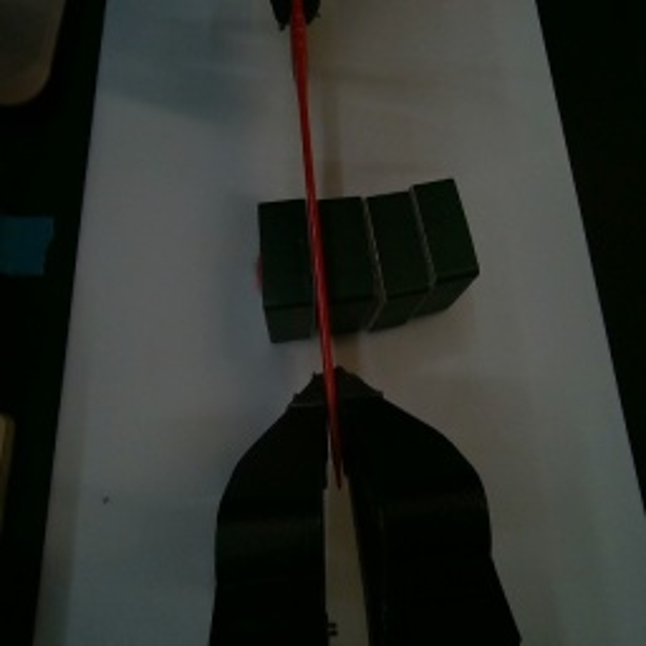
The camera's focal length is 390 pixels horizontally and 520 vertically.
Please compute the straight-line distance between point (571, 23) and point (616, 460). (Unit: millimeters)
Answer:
200 millimetres
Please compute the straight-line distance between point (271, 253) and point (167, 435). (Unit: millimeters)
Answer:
70 millimetres
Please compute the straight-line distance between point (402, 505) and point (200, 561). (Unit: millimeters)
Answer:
102 millimetres
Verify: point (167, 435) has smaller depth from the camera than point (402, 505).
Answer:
No
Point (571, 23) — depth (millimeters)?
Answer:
239 millimetres
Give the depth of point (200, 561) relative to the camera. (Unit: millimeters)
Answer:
144 millimetres
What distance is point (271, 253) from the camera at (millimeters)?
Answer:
141 millimetres
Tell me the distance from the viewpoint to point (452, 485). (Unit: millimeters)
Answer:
74 millimetres
